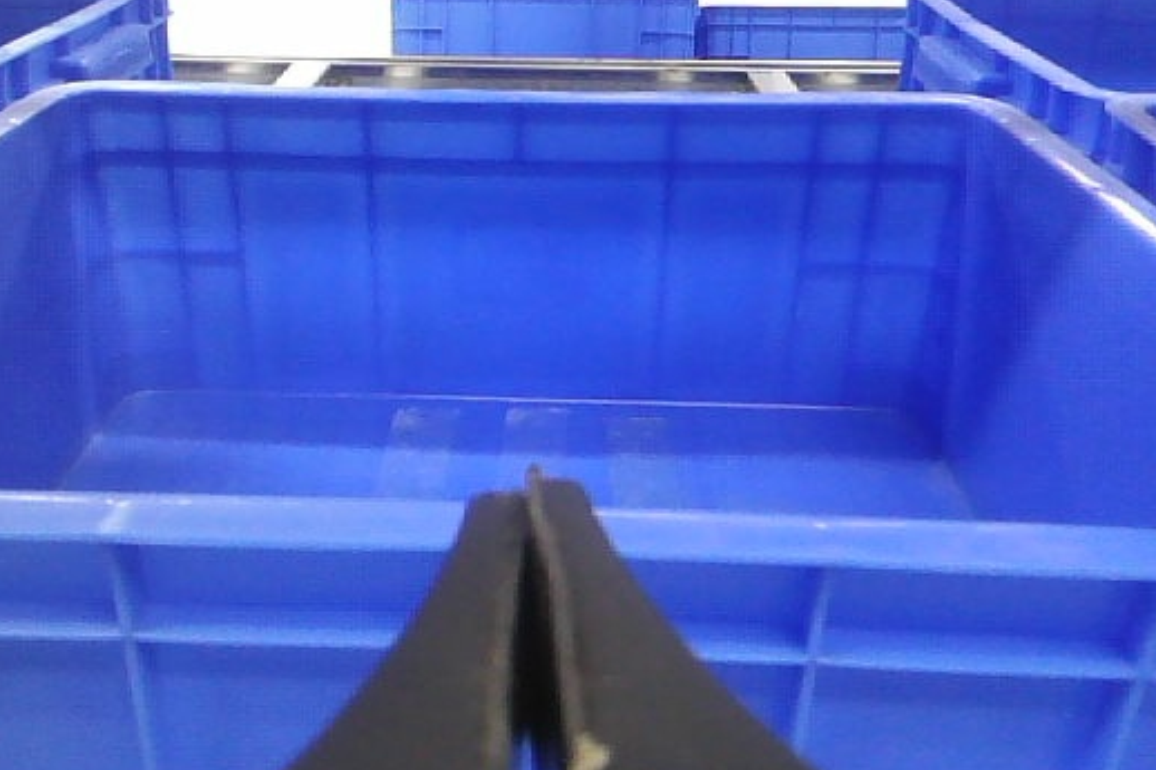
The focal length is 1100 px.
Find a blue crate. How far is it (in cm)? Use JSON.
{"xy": [451, 14], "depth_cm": 154.6}
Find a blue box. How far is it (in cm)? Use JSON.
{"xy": [168, 362], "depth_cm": 55.5}
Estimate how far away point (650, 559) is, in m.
0.206
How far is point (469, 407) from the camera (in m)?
0.553
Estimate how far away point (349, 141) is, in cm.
50.6
